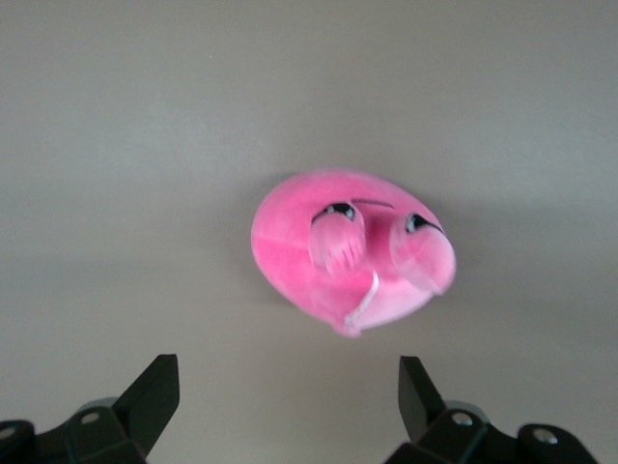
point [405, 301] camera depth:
31.3 cm
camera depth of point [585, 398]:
46.4 cm
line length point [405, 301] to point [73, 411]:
43.8 cm
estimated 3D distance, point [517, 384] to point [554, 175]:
25.7 cm
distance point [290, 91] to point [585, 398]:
51.7 cm
